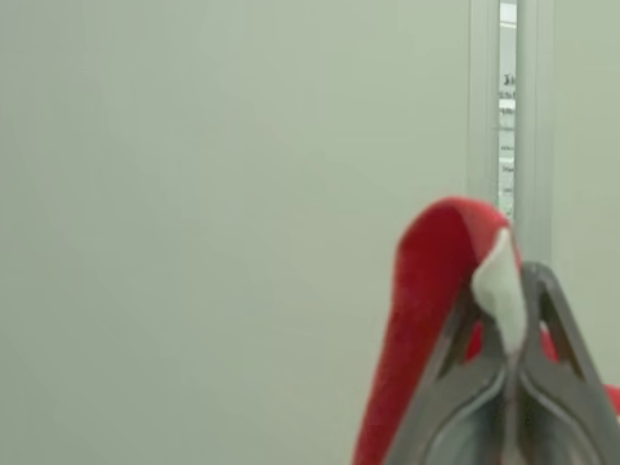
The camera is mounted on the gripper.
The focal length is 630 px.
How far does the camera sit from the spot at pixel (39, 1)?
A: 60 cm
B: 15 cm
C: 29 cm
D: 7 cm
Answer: A: 60 cm
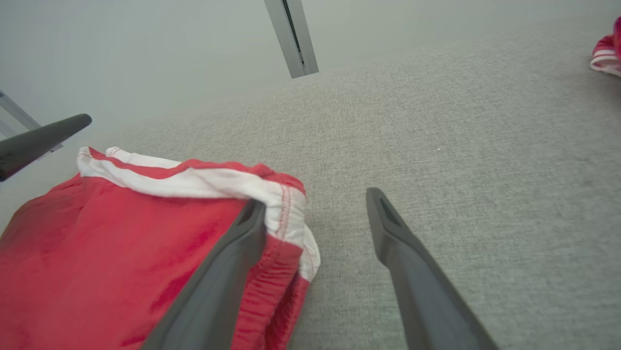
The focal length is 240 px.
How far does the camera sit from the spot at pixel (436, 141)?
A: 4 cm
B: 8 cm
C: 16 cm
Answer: C: 16 cm
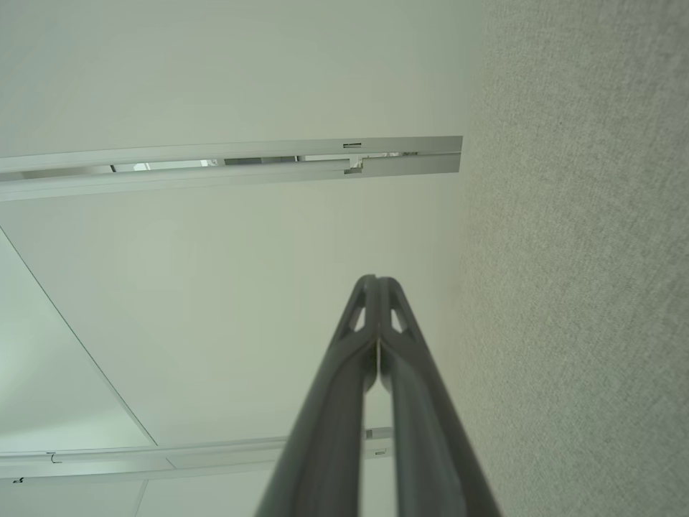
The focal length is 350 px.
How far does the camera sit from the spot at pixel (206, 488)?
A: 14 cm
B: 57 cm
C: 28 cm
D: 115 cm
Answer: D: 115 cm
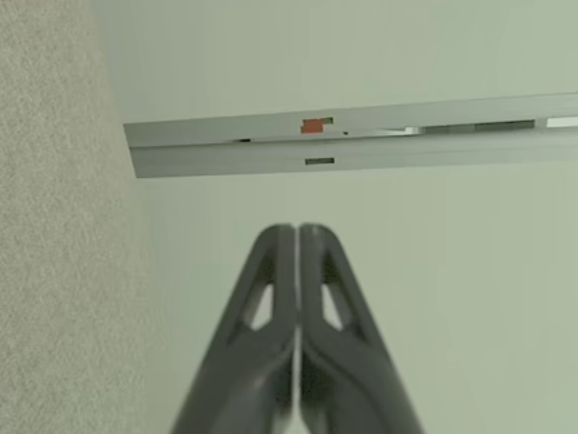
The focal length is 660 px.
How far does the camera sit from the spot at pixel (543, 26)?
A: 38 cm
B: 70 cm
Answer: B: 70 cm
